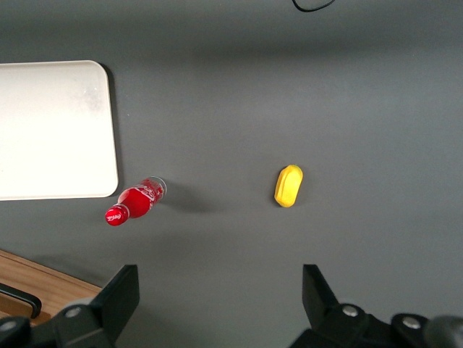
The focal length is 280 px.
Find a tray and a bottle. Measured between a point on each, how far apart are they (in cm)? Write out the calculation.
Tray: at (54, 130), depth ≈ 55.8 cm
Bottle: at (134, 203), depth ≈ 44.2 cm
Gap across the image ≈ 24.5 cm
Depth gap = 55.8 − 44.2 = 11.6 cm
Distance = √(gap across the image² + depth gap²) = √(24.5² + 11.6²) = 27.1 cm
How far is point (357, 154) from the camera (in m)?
0.561
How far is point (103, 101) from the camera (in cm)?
54.8
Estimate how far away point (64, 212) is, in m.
0.584
